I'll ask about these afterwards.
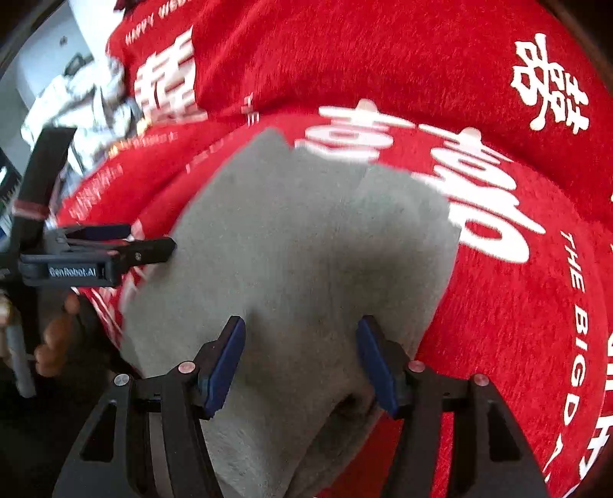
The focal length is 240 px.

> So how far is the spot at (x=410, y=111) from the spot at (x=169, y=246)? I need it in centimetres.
That's roughly 39.7 centimetres.
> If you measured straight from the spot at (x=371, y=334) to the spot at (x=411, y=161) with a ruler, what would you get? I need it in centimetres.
About 24.9 centimetres, straight-line.
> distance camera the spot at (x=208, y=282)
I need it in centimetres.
I'd say 15.0 centimetres.
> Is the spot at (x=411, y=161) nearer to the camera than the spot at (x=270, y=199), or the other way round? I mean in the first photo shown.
The spot at (x=270, y=199), it seems.
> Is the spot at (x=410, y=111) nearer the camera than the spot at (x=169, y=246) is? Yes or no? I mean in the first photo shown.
no
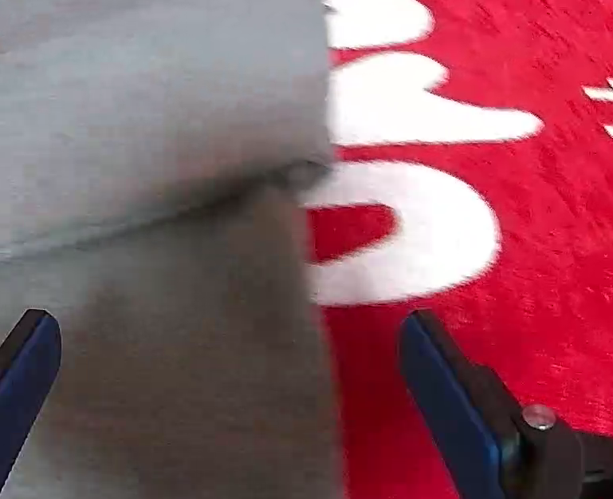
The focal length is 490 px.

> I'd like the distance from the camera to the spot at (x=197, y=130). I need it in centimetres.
It's roughly 18.1 centimetres from the lens.
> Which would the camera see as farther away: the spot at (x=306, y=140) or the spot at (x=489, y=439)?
I'd go with the spot at (x=306, y=140).
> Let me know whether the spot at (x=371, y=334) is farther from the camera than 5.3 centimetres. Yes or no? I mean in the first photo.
yes
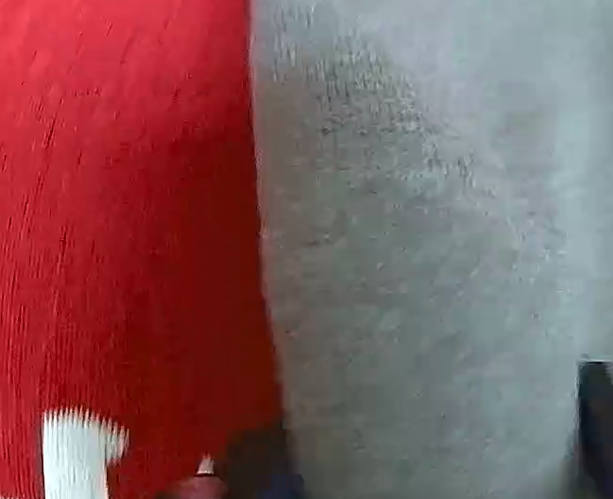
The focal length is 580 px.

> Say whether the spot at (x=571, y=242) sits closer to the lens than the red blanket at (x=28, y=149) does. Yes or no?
yes
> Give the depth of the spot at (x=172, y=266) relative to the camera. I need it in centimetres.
The spot at (x=172, y=266) sits about 16.0 centimetres away.
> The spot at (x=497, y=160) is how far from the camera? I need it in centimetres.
The camera is 12.8 centimetres from the spot at (x=497, y=160).
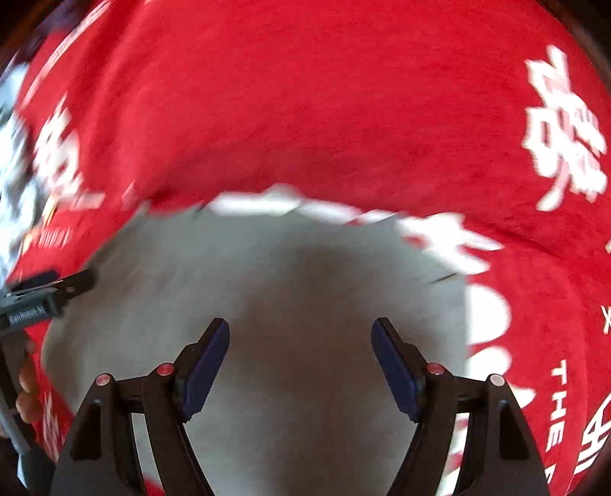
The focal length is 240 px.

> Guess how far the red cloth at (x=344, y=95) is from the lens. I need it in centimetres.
The depth is 14.4 centimetres.
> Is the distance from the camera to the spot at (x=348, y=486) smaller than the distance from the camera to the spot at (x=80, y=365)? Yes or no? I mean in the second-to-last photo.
yes
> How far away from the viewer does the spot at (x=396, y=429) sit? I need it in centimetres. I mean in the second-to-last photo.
9.3 centimetres.
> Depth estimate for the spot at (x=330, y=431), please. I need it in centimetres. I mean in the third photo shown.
Its depth is about 9.6 centimetres.
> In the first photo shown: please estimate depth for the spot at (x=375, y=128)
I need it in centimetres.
That's 32.4 centimetres.
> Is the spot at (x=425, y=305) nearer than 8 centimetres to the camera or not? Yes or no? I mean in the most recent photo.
no
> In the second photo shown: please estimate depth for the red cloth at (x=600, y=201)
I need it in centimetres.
About 18.3 centimetres.
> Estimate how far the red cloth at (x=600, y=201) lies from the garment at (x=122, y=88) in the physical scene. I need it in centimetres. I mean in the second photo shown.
It comes to 21.2 centimetres.
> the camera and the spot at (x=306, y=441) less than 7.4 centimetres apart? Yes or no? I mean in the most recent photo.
no
